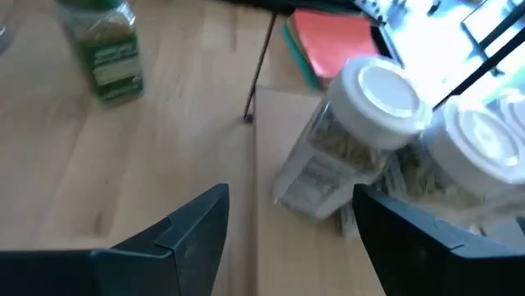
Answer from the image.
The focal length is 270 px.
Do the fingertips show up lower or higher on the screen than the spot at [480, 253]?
Higher
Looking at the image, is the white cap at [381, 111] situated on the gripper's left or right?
Right
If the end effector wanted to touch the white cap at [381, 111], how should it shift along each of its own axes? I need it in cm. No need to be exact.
4 centimeters to the right, 3 centimeters up and 1 centimeter forward
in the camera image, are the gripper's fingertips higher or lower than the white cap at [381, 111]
Lower
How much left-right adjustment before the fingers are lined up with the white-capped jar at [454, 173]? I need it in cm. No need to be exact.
7 centimeters to the right
